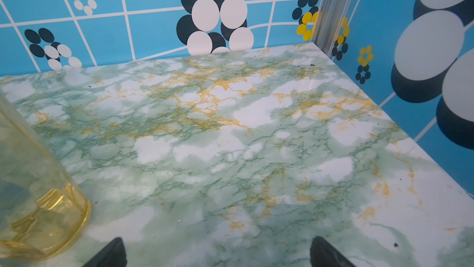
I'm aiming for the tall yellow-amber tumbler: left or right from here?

Hmm, left.

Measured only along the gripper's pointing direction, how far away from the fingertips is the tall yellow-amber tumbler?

2.6 centimeters.

